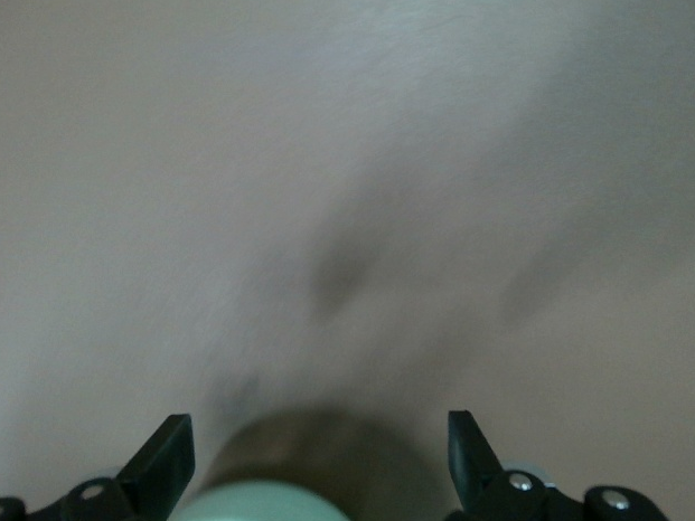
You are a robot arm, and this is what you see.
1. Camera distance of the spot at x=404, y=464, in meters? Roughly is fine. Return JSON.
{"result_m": 0.22}
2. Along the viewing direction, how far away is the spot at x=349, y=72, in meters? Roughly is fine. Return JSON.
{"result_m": 0.18}
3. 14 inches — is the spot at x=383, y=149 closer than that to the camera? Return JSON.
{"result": true}
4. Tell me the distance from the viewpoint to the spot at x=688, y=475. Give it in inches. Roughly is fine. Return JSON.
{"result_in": 8}
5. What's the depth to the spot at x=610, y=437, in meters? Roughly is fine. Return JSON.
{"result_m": 0.21}
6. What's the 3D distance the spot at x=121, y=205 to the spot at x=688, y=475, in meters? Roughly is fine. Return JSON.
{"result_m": 0.30}
